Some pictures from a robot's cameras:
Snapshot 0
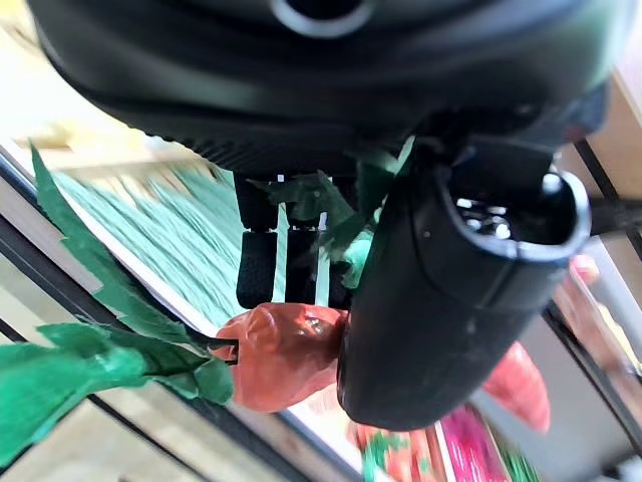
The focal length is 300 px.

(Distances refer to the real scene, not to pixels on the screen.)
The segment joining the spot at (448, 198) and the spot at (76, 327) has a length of 11.4cm.
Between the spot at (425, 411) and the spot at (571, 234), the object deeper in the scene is the spot at (425, 411).
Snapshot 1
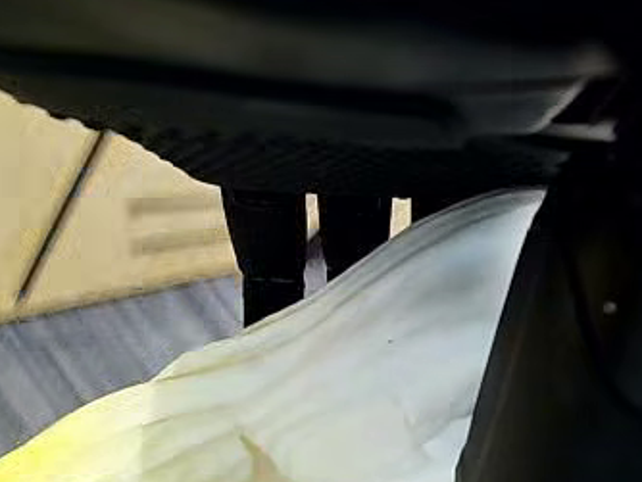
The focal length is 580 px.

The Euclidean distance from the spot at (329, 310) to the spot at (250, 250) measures 3.5cm.
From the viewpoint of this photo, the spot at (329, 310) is 10.3cm away.
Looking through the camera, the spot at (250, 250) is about 13.3cm away.
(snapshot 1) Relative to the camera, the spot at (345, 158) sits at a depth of 8.2cm.
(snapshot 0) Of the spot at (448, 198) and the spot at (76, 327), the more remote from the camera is the spot at (76, 327).
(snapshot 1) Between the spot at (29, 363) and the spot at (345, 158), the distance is 86.4cm.
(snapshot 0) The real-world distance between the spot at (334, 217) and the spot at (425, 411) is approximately 6.8cm.
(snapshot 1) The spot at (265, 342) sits 11.1cm from the camera.
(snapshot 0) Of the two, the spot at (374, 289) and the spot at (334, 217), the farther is the spot at (334, 217).
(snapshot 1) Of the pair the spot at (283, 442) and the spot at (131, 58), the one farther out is the spot at (283, 442).
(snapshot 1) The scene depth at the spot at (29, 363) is 83.5cm.
